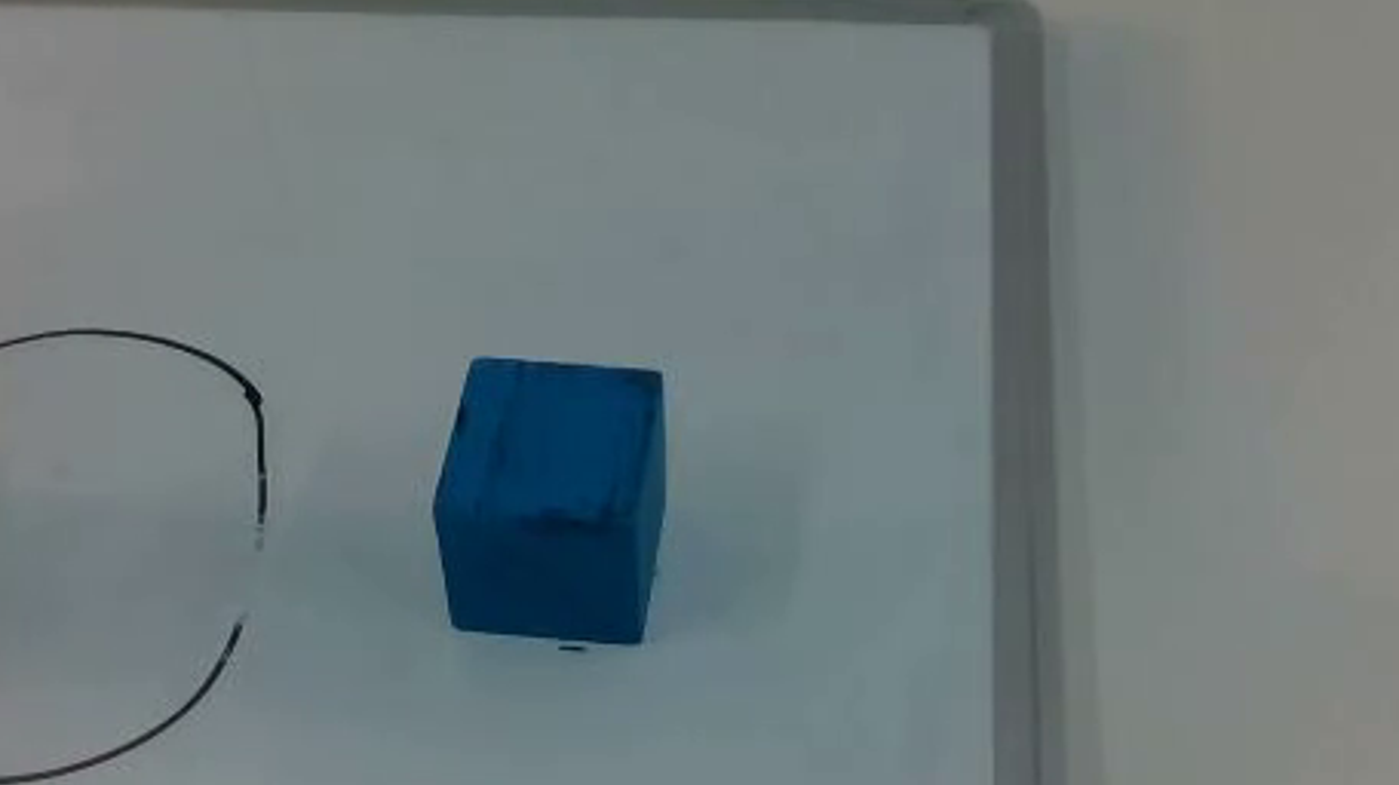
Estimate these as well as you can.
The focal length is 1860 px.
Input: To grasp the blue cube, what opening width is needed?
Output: Best guess: 56 mm.
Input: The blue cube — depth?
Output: Looks like 434 mm.
